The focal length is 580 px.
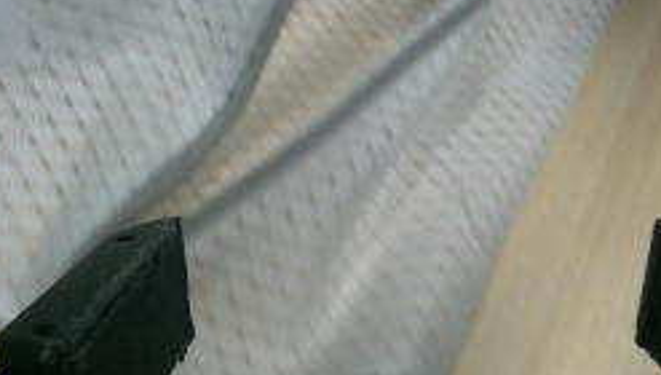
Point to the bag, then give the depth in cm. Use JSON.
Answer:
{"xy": [129, 68], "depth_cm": 18.5}

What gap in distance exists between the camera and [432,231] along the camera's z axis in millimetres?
163

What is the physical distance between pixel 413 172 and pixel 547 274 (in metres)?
0.048

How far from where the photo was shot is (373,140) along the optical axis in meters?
0.178

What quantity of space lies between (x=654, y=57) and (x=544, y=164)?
71 mm

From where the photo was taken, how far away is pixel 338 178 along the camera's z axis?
0.170 meters

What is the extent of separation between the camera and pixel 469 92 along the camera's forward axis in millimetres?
191

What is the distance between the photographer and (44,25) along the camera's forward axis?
190mm

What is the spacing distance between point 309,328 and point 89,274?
7.9cm

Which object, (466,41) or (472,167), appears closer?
(472,167)

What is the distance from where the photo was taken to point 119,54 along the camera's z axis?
18.7 cm

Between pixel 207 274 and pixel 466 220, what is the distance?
0.074 m

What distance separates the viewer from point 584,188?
175 millimetres

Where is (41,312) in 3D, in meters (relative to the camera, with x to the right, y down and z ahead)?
(-0.033, 0.014, 0.067)

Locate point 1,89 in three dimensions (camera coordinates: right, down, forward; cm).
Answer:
(-9.6, -2.9, 17.6)

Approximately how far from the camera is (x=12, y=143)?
168mm

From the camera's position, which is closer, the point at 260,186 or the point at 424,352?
the point at 424,352

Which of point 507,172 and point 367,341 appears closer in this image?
point 367,341
